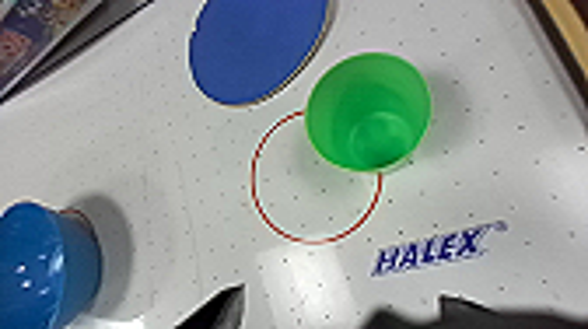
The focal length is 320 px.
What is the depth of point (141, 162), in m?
0.34
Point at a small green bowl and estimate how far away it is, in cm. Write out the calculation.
Location: (369, 113)
Opposite edges: (367, 54), (367, 169)
Span in the image = 169 - 54 = 115 px
True span ~ 8.2 cm
Depth = focal length * true span / span in the image = 320 * 8.2 / 115 = 22.8 cm
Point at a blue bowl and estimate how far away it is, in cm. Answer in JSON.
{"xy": [43, 264], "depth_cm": 35.8}
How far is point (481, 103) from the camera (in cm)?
21.5
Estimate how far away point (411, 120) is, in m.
0.22
